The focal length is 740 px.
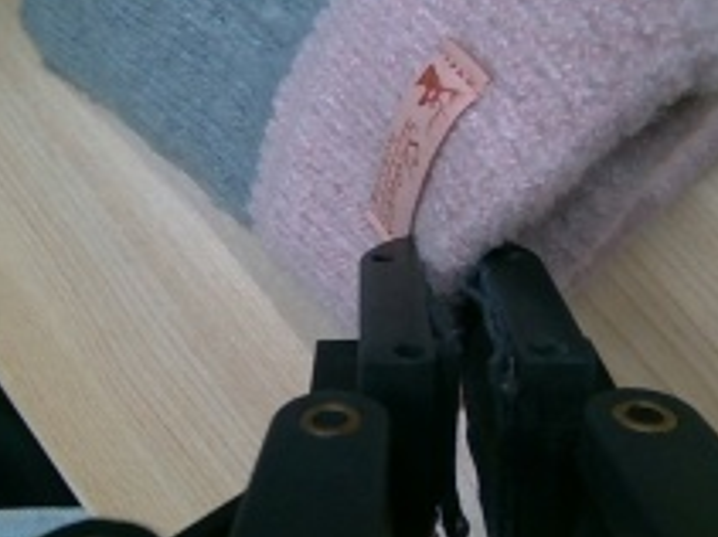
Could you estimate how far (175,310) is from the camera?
0.184m

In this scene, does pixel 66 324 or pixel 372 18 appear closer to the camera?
pixel 372 18

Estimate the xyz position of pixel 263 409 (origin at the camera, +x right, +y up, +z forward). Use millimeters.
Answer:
(-22, -33, 175)

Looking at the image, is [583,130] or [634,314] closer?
[583,130]

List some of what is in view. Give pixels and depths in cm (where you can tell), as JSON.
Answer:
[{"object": "knitted cloth", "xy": [515, 28], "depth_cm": 9.6}, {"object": "small pink tag", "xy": [423, 134]}]

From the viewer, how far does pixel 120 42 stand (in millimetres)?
176

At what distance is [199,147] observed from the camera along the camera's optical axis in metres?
0.170

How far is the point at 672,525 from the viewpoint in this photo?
0.182 ft

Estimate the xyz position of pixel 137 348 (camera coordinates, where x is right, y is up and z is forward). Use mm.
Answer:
(-55, -20, 187)

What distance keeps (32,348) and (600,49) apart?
165mm

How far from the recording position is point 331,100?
0.140 metres

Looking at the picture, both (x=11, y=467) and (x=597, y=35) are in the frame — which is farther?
(x=11, y=467)

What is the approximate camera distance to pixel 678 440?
6.5 cm

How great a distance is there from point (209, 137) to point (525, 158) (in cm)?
9.3

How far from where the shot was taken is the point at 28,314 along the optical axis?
7.84 inches

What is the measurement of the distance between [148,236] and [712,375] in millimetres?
133

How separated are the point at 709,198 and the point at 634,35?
6.6 cm

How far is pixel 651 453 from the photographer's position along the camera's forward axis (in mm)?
64
